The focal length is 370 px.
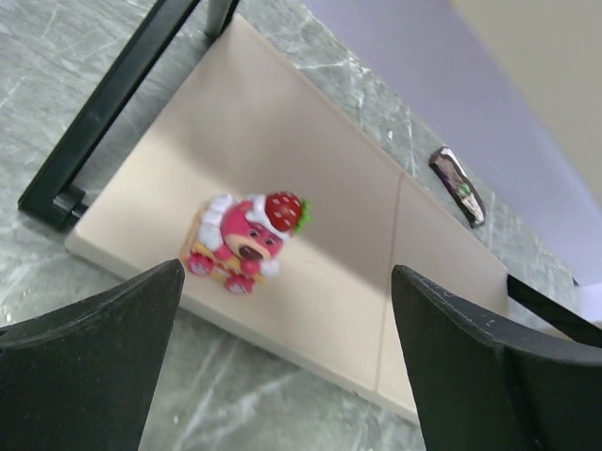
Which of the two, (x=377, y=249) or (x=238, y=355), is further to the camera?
(x=377, y=249)

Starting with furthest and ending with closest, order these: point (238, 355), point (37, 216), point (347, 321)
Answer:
point (347, 321)
point (238, 355)
point (37, 216)

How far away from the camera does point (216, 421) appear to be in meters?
0.221

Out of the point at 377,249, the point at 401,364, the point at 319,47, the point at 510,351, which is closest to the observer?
the point at 510,351

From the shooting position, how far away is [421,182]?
0.489 m

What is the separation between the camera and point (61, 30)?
242 millimetres

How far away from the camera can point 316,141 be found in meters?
0.332

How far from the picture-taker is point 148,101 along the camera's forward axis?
10.46 inches

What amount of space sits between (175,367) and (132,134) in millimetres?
154

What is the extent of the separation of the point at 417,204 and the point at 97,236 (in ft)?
1.056

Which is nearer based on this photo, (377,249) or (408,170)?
(377,249)

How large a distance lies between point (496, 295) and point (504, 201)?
27.4cm

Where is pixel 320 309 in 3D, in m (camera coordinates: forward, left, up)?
(0.269, -0.014, -0.062)

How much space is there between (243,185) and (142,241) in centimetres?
8.5

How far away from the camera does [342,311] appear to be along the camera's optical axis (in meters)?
0.283

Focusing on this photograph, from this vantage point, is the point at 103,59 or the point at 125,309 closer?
the point at 125,309

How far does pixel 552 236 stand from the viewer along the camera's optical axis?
716 millimetres

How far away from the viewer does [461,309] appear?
95mm

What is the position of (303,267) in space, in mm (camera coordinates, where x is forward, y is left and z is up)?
(272, -2, -31)

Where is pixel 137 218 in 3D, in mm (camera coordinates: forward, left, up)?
(206, 92, 4)

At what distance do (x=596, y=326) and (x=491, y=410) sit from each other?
17.17 inches

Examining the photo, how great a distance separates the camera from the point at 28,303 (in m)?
0.182

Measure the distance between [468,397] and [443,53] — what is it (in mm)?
502
